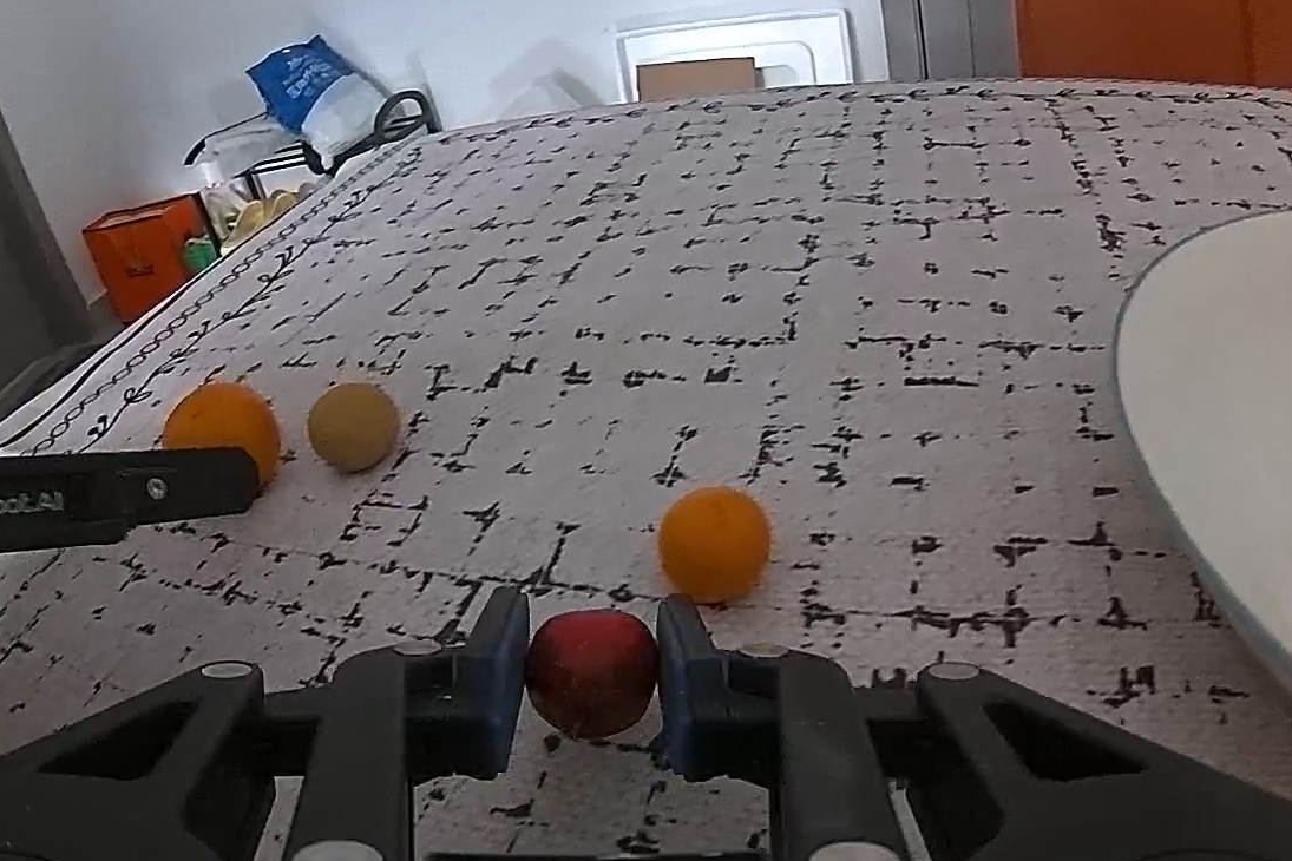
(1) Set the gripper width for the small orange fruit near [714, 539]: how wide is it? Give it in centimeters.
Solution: approximately 2.4 cm
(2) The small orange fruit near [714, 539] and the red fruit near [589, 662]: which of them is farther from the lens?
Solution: the small orange fruit
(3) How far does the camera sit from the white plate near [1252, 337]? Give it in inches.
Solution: approximately 7.2 in
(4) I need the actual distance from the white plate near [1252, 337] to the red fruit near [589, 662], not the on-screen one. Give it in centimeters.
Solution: approximately 19.1 cm
